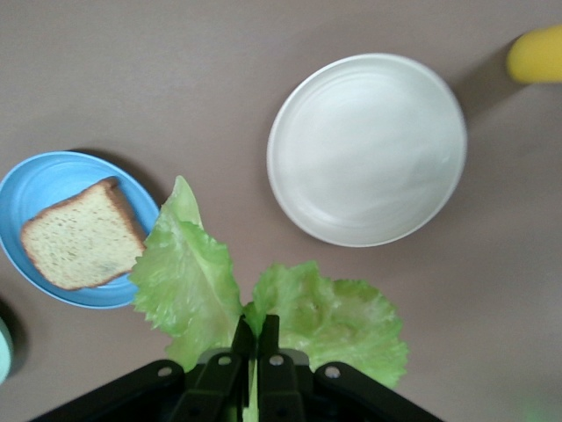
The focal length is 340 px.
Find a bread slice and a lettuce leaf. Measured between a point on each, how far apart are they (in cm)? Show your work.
Bread slice: at (82, 242), depth ≈ 39.2 cm
Lettuce leaf: at (188, 294), depth ≈ 15.4 cm
Gap across the image ≈ 19.0 cm
Depth gap = 39.2 - 15.4 = 23.8 cm
Straight-line distance = √(gap across the image² + depth gap²) = √(19.0² + 23.8²) = 30.5 cm
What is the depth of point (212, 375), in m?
0.109
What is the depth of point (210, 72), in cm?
34.6
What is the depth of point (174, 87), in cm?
35.3
